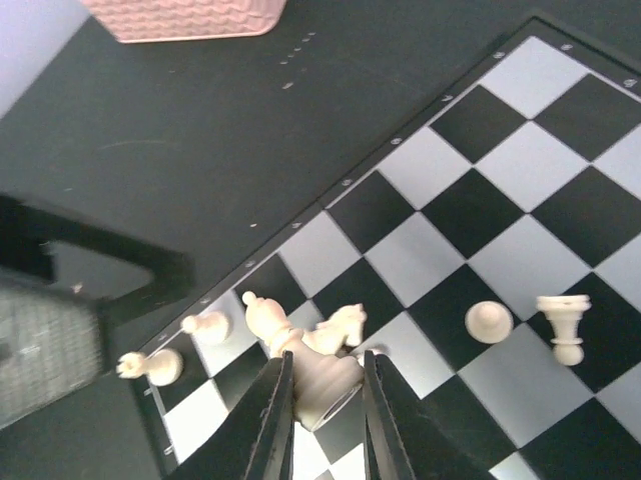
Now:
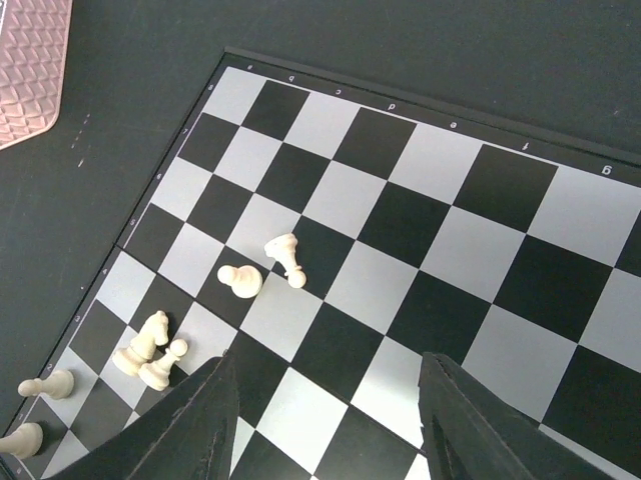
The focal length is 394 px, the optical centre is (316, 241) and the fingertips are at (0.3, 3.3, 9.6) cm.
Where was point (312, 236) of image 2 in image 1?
[602, 306]
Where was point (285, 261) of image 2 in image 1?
[563, 326]
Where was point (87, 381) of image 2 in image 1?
[243, 337]
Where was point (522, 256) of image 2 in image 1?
out of view
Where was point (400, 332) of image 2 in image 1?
out of view
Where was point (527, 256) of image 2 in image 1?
out of view
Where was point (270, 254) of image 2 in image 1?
[544, 308]
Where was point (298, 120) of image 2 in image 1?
[625, 144]
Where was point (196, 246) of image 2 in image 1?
[425, 247]
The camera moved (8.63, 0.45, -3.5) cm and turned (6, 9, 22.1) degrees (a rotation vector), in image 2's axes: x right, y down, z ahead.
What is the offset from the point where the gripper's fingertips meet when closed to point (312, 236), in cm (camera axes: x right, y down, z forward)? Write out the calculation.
Match in image 1: (602, 306)
Lens distortion: small
Corrected for the turn = (602, 306) rotated by (-6, -9, -22.1) degrees = (530, 247)
Shift in x = 530 − 312 = 218 px
Pixels from centre = 530 − 316 = 214 px
Depth = (focal length × move right − pixels from centre × move ahead) ÷ shift = (394 × 8.63 − 214 × (-3.5)) ÷ 218 = (3400.22 − (-749)) ÷ 218 = 4149.22 ÷ 218 = 19.0 cm
Right of the camera = (x − centre x) × depth ÷ focal length = (312 − 316) × 19.0 ÷ 394 = -0.2 cm
Down from the camera = (y − centre y) × depth ÷ focal length = (236 − 241) × 19.0 ÷ 394 = -0.2 cm
From the fingertips = (right, down, depth) − fingertips = (-0.2, -0.2, 19.0) − (0.3, 3.3, 9.6) = (-0.5, -3.5, 9.4) cm
Between the fingers? no
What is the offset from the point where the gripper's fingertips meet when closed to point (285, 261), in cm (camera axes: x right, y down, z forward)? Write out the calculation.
Match in image 1: (563, 326)
Lens distortion: small
Corrected for the turn = (563, 326) rotated by (-6, -9, -22.1) degrees = (508, 278)
Shift in x = 508 − 285 = 223 px
Pixels from centre = 508 − 316 = 192 px
Depth = (focal length × move right − pixels from centre × move ahead) ÷ shift = (394 × 8.63 − 192 × (-3.5)) ÷ 223 = (3400.22 − (-672)) ÷ 223 = 4072.22 ÷ 223 = 18.3 cm
Right of the camera = (x − centre x) × depth ÷ focal length = (285 − 316) × 18.3 ÷ 394 = -1.4 cm
Down from the camera = (y − centre y) × depth ÷ focal length = (261 − 241) × 18.3 ÷ 394 = 0.9 cm
From the fingertips = (right, down, depth) − fingertips = (-1.4, 0.9, 18.3) − (0.3, 3.3, 9.6) = (-1.7, -2.4, 8.7) cm
Between the fingers? no
